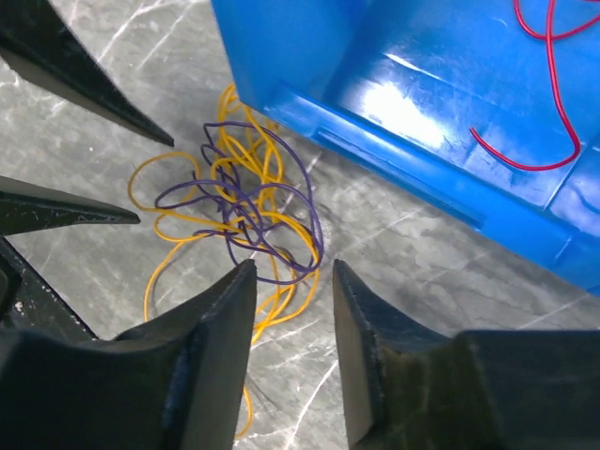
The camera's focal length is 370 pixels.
Q: Could you estimate how far the spot at pixel (41,257) is from the camera? A rough figure will do.
A: 296 mm
Q: From where this photo was taken, how far away is the spot at pixel (292,433)? A rough figure will do.
A: 230 mm
Q: Using depth, how far is the spot at pixel (323,81) from the spot at pixel (322,412)? A rough figure will do.
A: 192 mm
Q: Who is nearer to the camera, the spot at pixel (387,29) or the spot at pixel (322,412)?
A: the spot at pixel (387,29)
